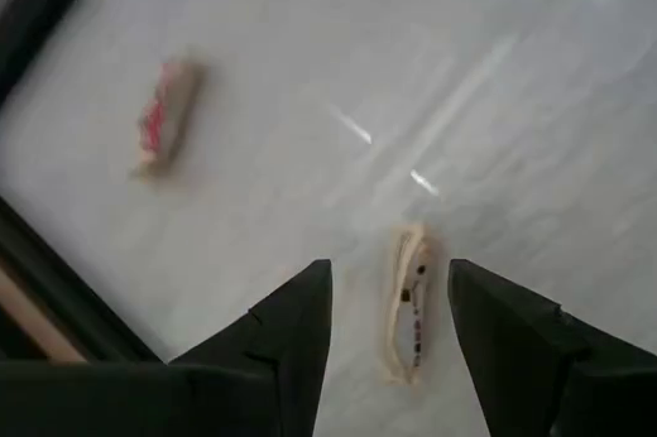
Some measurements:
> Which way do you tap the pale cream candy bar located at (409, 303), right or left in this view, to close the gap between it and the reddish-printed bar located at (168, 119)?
Left
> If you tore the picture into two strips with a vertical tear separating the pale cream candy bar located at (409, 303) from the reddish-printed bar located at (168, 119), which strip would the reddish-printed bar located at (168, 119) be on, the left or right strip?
Left
